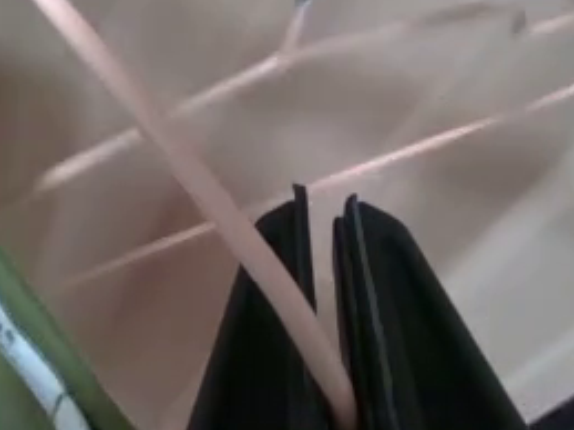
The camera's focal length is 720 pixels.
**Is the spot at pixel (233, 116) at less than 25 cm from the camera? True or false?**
false

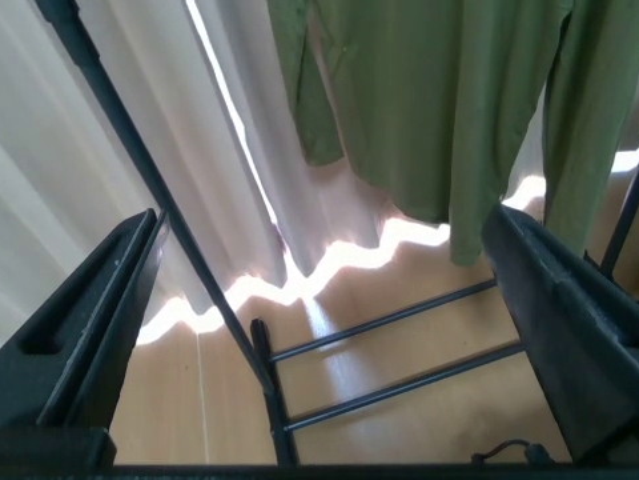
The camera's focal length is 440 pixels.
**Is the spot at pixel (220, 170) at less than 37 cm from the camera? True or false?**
false

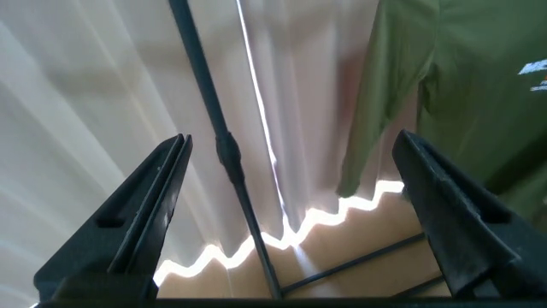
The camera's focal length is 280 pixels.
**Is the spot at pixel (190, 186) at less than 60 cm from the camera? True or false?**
false

